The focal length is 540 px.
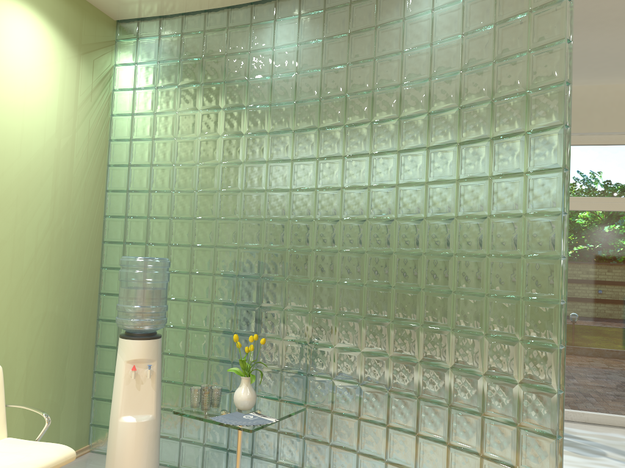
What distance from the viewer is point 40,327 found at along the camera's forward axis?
362 cm

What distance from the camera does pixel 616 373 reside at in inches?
218

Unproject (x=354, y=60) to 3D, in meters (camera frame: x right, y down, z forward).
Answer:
(0.26, -1.10, 3.43)

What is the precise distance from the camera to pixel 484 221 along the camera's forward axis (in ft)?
9.05

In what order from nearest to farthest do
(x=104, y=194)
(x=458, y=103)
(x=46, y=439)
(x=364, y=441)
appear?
1. (x=458, y=103)
2. (x=364, y=441)
3. (x=46, y=439)
4. (x=104, y=194)

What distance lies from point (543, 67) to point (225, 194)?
7.23 feet

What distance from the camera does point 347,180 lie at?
3.40 m

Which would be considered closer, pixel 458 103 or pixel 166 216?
pixel 458 103

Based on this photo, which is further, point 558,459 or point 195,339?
point 195,339

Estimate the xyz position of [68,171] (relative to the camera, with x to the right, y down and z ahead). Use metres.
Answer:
(-1.73, -0.44, 3.82)

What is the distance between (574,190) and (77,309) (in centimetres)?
495

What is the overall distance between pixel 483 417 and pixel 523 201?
1087 mm

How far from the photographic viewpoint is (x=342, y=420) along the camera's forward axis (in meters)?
3.30

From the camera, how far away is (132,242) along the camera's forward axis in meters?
4.11

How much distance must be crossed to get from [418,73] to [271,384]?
2175mm

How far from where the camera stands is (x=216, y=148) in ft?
12.9

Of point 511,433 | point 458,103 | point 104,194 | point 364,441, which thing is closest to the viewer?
point 511,433

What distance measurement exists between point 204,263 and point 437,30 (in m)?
2.18

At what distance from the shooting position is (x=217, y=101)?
3938 millimetres

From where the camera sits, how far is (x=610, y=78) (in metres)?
5.42

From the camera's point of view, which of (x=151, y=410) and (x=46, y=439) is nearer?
(x=151, y=410)

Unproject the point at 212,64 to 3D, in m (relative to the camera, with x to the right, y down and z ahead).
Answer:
(-0.74, -1.25, 3.98)

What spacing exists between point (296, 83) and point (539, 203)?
1.85 meters
